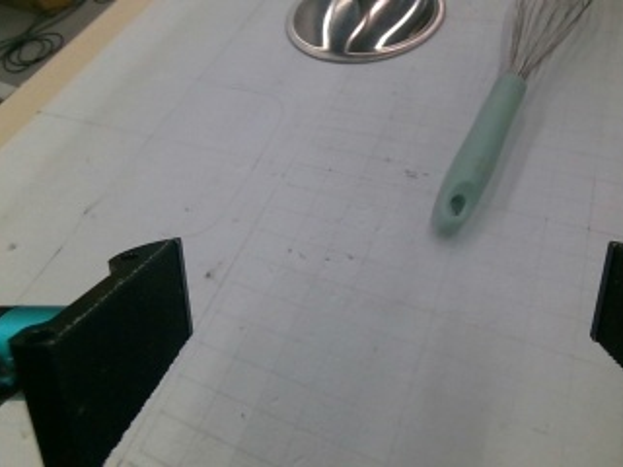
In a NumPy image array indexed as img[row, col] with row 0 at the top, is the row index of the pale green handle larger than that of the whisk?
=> yes
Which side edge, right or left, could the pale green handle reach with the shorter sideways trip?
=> right
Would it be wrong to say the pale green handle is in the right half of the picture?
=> no
